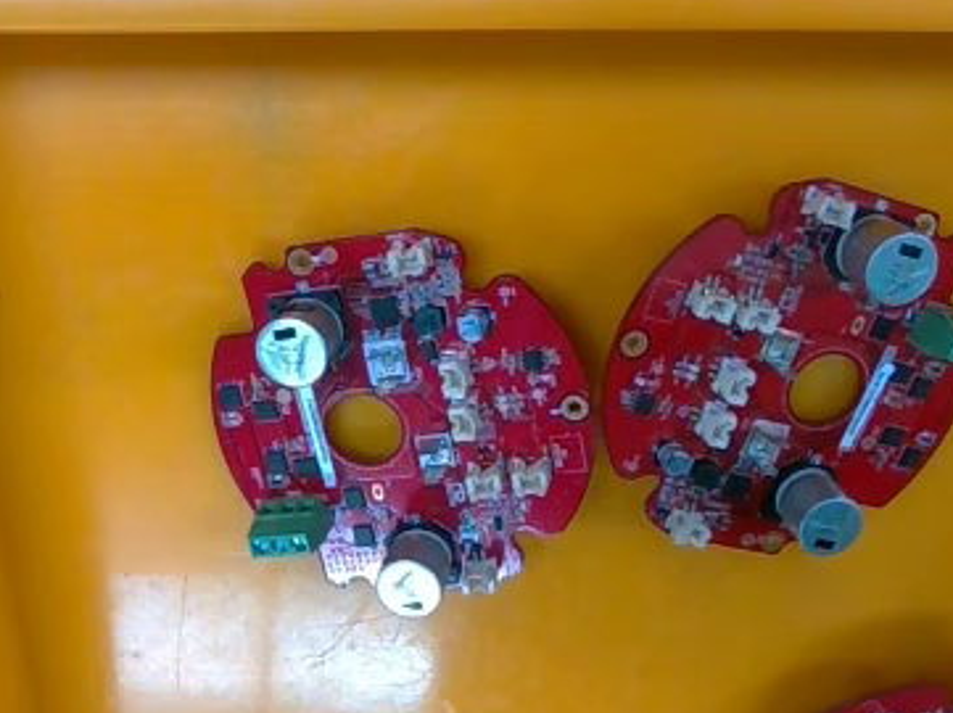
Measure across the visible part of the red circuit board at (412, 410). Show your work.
Actual size ≈ 9.0 cm
Edges: (215, 410), (590, 410)
Size in pixels = 590 - 215 = 375 px
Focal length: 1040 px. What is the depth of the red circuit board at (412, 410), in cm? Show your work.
Distance = focal length · actual size / size in pixels = 1040 · 9.0 / 375 = 25.0 cm
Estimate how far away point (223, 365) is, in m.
0.246
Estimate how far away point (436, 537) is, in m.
0.252
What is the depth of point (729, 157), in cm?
22.9
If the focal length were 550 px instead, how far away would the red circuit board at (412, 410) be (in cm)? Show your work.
Distance = focal length · actual size / size in pixels = 550 · 9.0 / 375 = 13.2 cm
